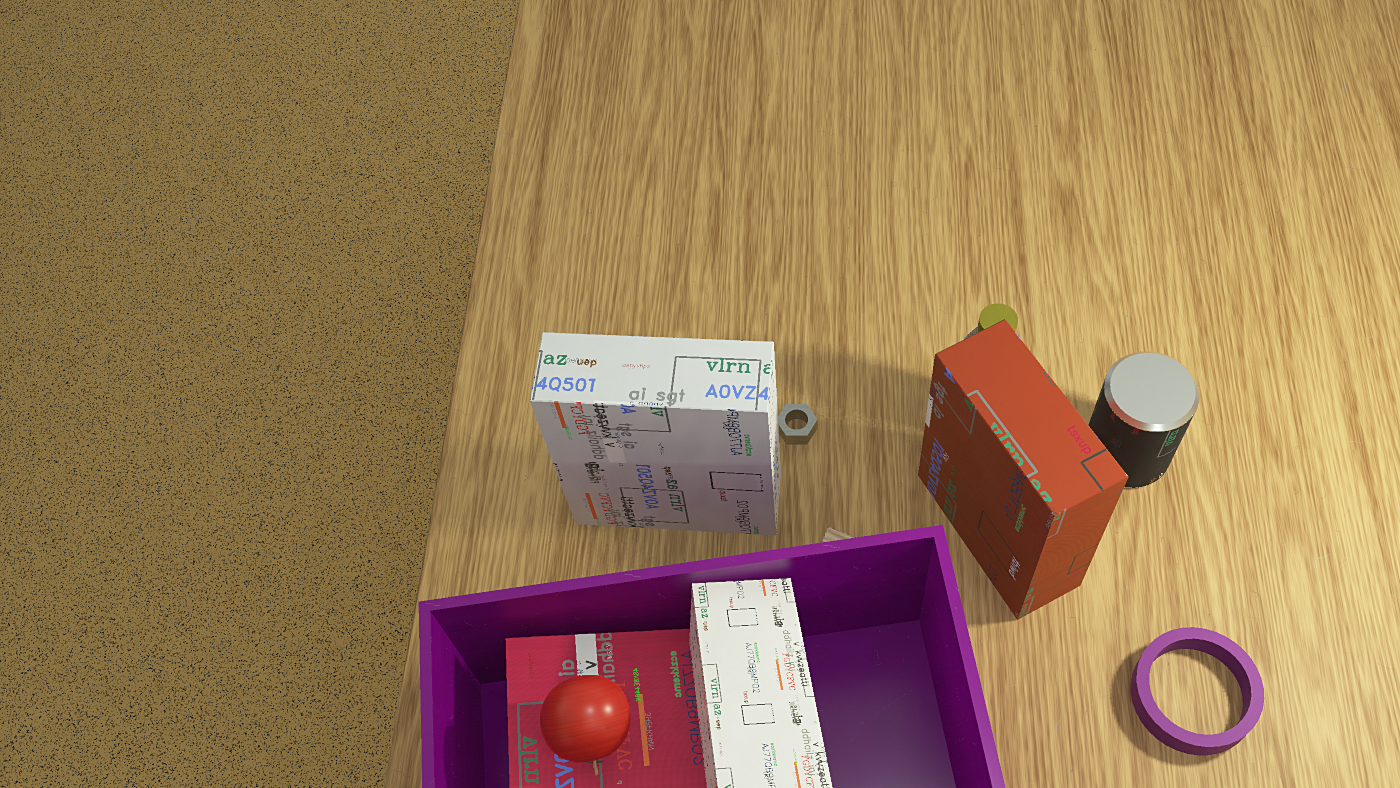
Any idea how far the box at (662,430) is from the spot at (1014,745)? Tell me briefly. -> Straight line: 37.1 centimetres.
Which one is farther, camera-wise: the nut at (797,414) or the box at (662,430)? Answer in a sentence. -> I think the nut.
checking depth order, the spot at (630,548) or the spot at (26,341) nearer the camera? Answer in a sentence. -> Pretty sure it's the spot at (630,548).
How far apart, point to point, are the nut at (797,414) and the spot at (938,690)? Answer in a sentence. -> It's about 28.0 centimetres.
